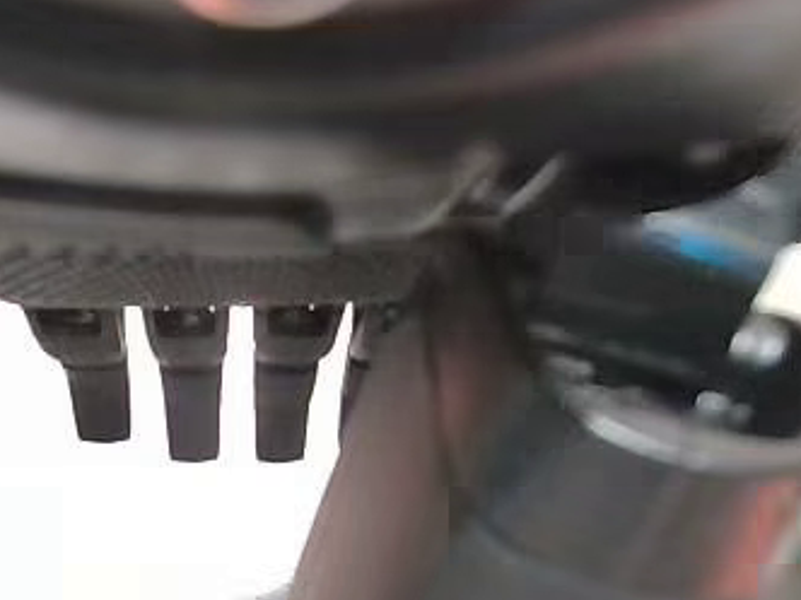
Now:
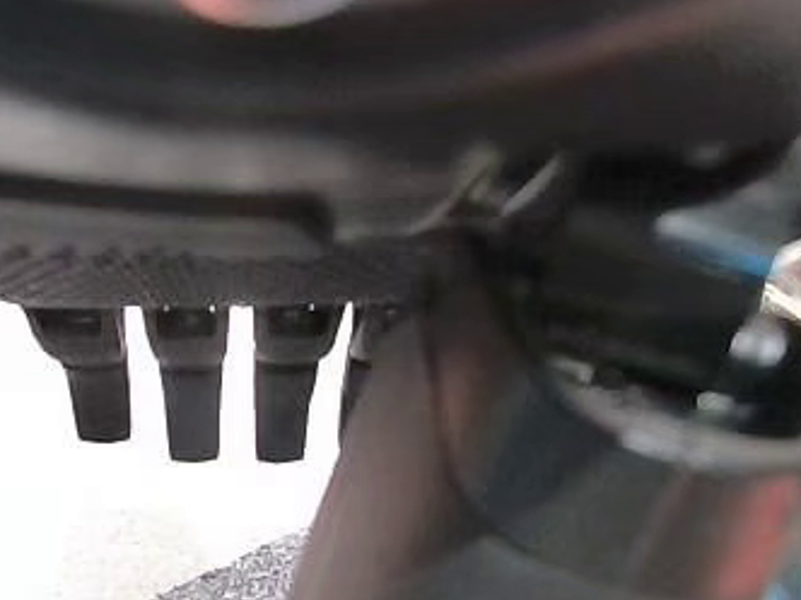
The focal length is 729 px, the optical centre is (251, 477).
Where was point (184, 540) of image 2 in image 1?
out of view
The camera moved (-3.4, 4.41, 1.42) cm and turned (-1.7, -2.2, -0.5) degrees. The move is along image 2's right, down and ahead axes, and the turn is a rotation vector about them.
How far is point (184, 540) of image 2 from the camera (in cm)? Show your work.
Same point in image 1: out of view, so can't triangulate
Estimated depth ≈ 55.7 cm
